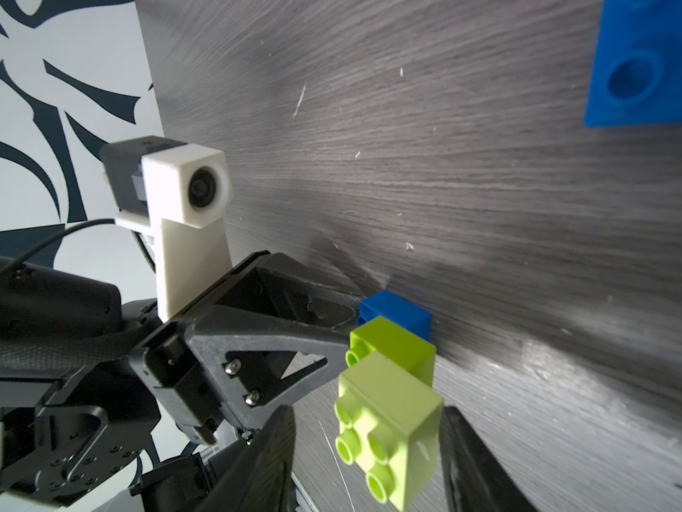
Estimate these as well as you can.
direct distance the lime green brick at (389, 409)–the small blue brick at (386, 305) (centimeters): 6.0
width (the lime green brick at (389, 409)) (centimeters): 4.0
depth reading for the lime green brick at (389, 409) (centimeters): 9.3
